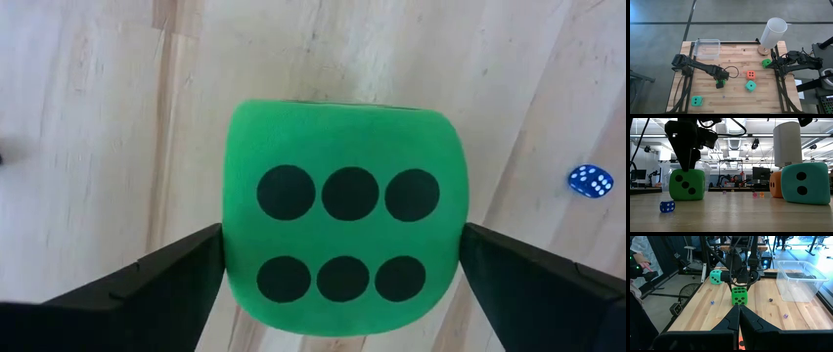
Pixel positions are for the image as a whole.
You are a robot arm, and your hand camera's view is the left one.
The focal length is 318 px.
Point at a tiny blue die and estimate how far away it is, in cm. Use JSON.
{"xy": [590, 180], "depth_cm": 17.3}
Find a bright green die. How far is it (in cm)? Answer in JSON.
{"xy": [342, 225], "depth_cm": 9.3}
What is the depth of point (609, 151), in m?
0.176
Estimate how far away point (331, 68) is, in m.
0.156
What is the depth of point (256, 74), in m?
0.155
